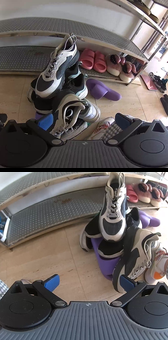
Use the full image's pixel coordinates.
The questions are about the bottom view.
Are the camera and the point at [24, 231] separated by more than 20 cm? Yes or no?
yes
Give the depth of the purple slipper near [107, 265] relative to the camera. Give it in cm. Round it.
The depth is 36 cm.
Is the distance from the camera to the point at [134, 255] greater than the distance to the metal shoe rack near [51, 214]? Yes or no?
no
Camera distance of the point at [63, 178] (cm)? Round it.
I'd say 26 cm.
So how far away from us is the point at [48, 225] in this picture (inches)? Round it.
20 in, roughly.
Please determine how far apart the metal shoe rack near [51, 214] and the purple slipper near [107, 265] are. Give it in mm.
They're about 445 mm apart.
